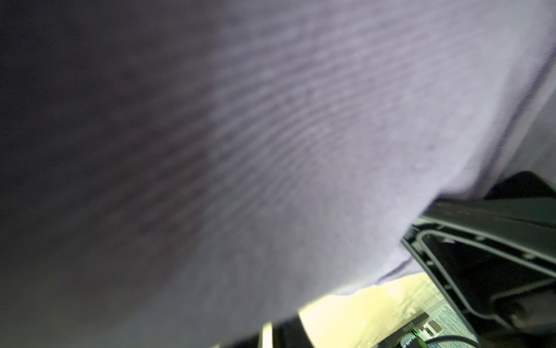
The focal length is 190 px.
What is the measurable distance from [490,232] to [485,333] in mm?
63

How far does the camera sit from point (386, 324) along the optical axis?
290mm

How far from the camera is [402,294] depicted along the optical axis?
10.04 inches

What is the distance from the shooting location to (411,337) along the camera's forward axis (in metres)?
0.384

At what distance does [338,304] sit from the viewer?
0.164 meters

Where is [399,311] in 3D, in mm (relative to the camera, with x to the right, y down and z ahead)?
(196, 201, 294)

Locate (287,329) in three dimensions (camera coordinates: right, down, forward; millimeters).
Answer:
(5, 48, 63)

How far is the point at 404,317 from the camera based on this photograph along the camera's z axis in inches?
13.46

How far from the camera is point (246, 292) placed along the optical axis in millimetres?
72

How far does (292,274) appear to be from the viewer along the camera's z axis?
0.270 ft

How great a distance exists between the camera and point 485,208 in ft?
0.301

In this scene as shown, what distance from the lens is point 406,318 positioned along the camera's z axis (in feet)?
1.165

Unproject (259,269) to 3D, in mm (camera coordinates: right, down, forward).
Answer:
(-4, 36, 74)

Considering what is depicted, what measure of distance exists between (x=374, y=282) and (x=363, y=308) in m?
0.097
